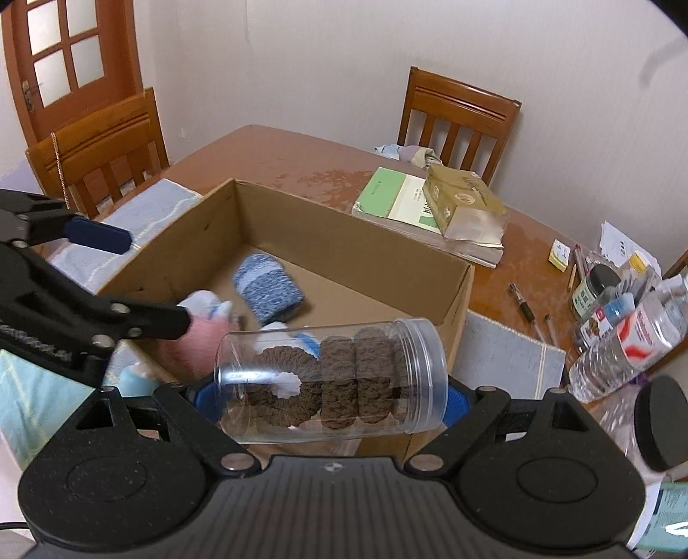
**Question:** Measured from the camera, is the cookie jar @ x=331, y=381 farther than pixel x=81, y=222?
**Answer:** nope

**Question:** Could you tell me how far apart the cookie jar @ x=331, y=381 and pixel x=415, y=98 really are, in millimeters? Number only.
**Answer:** 1094

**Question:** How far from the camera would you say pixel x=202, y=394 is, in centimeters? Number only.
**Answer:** 9.9

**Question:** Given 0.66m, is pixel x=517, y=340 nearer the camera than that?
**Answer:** yep

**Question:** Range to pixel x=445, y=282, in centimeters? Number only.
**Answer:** 30.7

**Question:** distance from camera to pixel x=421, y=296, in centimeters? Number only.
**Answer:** 33.7

